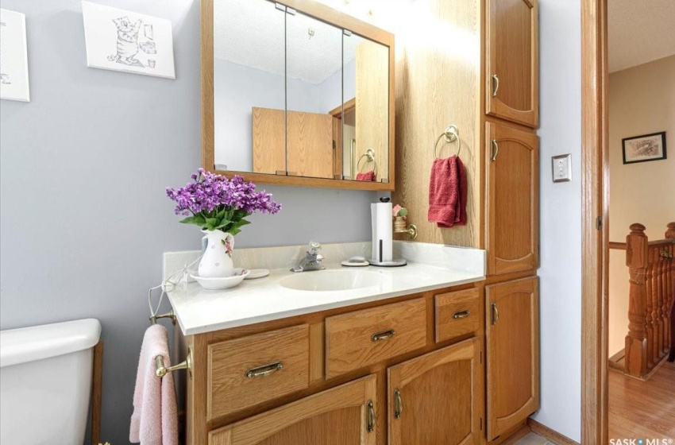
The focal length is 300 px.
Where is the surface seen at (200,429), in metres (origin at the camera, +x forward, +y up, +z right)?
(0.68, -0.46, -0.30)

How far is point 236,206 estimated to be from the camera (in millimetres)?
995

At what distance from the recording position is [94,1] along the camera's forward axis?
1022mm

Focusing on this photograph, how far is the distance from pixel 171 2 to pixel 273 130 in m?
0.57

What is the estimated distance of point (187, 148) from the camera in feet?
3.80

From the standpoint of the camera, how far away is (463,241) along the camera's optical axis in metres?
1.34

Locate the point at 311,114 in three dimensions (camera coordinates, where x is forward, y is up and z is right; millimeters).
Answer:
(1391, 492, -118)

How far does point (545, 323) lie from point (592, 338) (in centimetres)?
19

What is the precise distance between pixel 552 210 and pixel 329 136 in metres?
1.12

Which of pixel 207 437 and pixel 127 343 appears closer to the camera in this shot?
pixel 207 437

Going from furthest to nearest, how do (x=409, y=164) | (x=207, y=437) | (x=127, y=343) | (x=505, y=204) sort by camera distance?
(x=409, y=164) → (x=505, y=204) → (x=127, y=343) → (x=207, y=437)

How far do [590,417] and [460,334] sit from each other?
0.75 m

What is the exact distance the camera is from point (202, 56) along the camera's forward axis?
44.5 inches

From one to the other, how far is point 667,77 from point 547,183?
269 centimetres

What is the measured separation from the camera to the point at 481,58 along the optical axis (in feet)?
4.15

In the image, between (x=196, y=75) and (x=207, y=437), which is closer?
(x=207, y=437)

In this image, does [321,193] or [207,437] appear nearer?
[207,437]

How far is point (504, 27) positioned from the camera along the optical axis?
4.40ft

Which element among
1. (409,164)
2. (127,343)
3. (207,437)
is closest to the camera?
(207,437)

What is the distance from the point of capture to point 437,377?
3.58 ft

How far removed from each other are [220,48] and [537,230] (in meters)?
1.63

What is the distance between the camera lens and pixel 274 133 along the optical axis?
1289 millimetres

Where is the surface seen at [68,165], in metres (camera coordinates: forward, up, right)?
(0.98, 0.18, -0.86)
